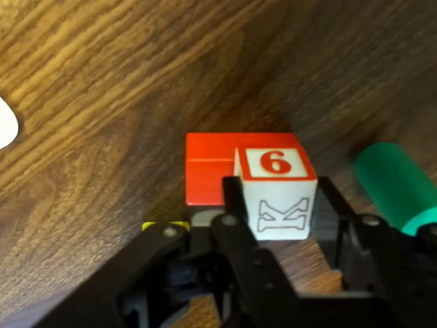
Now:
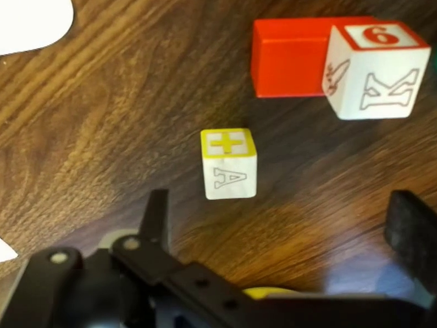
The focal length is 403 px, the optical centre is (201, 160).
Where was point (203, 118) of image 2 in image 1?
[145, 212]
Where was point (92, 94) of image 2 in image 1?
[39, 189]
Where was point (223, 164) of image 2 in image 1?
hidden
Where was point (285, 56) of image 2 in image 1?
[209, 173]
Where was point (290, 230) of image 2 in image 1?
hidden
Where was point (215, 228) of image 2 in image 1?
hidden
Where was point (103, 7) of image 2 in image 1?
[48, 118]
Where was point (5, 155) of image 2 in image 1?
out of view
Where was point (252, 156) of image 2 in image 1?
hidden
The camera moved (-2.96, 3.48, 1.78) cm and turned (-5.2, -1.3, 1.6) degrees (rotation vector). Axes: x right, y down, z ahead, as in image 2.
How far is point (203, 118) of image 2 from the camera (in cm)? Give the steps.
Match in image 1: (145, 212)
Lens distortion: small
Corrected for the turn = (145, 212) rotated by (5.2, 1.3, -1.6) degrees = (156, 176)
Parallax in y = 176 - 118 = 58 px
Pixels from centre = 176 - 160 = 16 px
Depth = (focal length × move down - pixels from centre × move ahead) / parallax = (403 × 3.48 - 16 × 1.78) / 58 = (1402.44 - 28.48) / 58 = 1373.96 / 58 = 23.7 cm
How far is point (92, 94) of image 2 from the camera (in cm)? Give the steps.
Match in image 1: (39, 189)
Lens distortion: small
Corrected for the turn = (39, 189) rotated by (5.2, 1.3, -1.6) degrees = (50, 157)
Parallax in y = 157 - 94 = 63 px
Pixels from centre = 157 - 160 = -3 px
Depth = (focal length × move down - pixels from centre × move ahead) / parallax = (403 × 3.48 - (-3) × 1.78) / 63 = (1402.44 - (-5.34)) / 63 = 1407.78 / 63 = 22.3 cm
